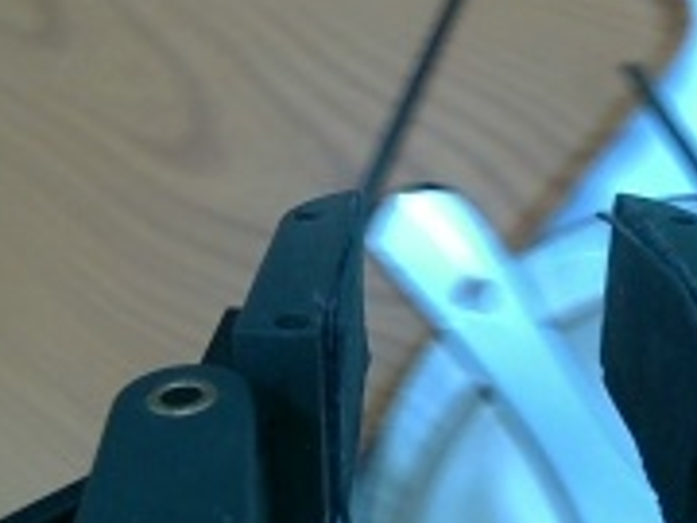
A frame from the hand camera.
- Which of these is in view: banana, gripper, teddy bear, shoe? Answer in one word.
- Gripper
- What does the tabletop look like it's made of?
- It appears to be made of wood, or something with a wood-grain finish.
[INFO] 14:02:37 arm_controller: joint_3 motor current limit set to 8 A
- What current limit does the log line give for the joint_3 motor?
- 8 A
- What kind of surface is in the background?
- A brown wood-grain surface
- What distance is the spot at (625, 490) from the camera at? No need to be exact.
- 6 inches
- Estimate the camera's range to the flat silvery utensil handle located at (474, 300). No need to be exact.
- 5 inches
